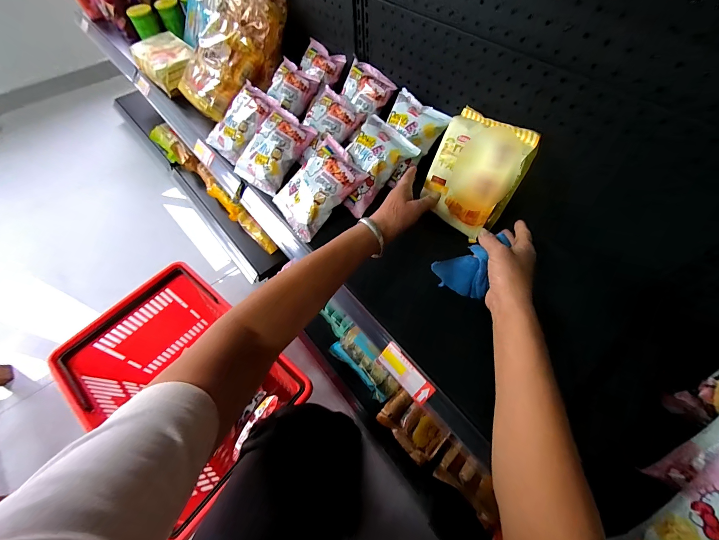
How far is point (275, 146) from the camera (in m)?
0.61
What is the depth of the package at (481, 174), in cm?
53.2
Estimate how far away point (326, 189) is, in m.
0.55
